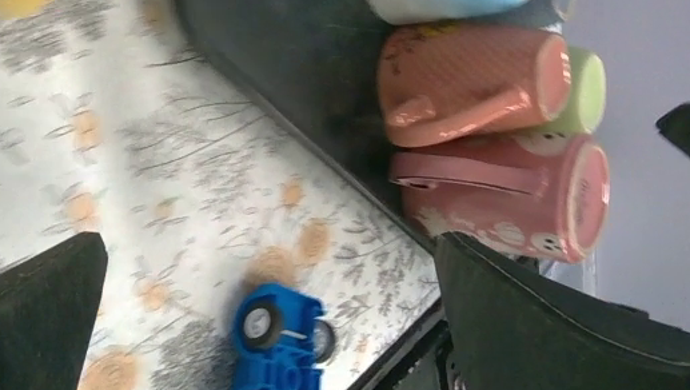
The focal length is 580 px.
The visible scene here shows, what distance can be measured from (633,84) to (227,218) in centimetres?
59.2

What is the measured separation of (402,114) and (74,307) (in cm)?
28.4

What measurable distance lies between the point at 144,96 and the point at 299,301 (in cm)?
14.5

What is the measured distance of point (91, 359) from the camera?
0.812 ft

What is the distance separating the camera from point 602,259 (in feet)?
2.740

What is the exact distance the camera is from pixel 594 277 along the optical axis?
2.782ft

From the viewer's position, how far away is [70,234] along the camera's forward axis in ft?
0.765

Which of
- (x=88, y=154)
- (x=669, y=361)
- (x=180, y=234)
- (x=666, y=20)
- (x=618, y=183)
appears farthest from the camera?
(x=618, y=183)

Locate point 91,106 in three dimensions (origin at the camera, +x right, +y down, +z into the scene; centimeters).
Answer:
(-10.9, -3.8, 23.5)

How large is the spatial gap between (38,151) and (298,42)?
0.537 feet

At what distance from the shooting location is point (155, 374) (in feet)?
0.907

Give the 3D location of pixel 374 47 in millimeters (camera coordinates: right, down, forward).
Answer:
(19, -100, 389)

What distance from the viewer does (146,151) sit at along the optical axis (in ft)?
0.847

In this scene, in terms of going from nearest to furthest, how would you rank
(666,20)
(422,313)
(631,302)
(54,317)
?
(54,317) < (422,313) < (666,20) < (631,302)

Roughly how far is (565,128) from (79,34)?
0.329 metres

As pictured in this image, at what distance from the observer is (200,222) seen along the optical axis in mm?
288

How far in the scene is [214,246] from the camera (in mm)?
297

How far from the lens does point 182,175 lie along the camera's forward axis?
10.87 inches

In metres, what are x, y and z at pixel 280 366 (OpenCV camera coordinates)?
(-0.035, 0.091, 0.309)

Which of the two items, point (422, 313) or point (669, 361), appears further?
point (422, 313)

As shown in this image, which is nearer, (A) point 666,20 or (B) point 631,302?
(A) point 666,20

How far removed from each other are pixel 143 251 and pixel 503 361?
0.196 metres
